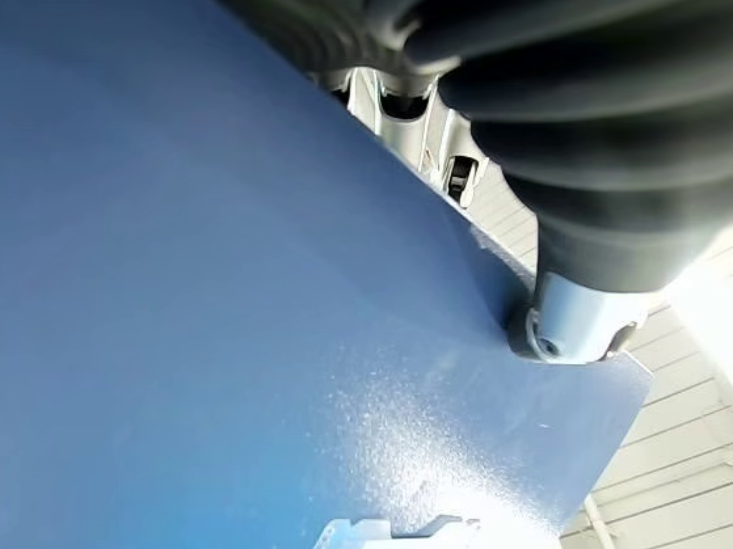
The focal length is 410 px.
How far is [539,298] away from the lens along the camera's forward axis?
0.298 feet

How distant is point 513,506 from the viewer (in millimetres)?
126

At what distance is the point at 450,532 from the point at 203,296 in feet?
0.312

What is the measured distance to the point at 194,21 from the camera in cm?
7.2

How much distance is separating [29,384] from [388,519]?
0.277 feet

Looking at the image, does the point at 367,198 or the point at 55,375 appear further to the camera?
the point at 367,198

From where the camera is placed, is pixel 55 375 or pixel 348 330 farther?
pixel 348 330

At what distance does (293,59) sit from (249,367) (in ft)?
0.208

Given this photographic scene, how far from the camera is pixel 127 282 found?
2.93 inches

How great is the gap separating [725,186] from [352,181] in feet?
0.208

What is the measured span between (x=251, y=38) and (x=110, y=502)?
91 mm

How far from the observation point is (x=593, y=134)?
2.10 inches

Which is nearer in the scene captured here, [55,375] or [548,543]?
[55,375]

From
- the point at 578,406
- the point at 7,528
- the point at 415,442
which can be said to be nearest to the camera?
the point at 7,528

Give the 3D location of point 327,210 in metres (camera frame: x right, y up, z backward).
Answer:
(-0.009, 0.014, -0.089)

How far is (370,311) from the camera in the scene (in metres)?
0.096

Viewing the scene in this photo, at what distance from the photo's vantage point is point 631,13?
1.65 inches

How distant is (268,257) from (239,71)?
1.37 inches

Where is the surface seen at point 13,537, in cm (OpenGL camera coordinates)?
(-6.3, -4.7, -7.1)

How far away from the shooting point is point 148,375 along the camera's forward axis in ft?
0.253

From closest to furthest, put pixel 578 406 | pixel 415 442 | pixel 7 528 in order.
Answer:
pixel 7 528, pixel 415 442, pixel 578 406

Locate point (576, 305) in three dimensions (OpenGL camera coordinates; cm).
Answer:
(4.3, -0.6, -8.4)

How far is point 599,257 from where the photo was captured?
7.2cm
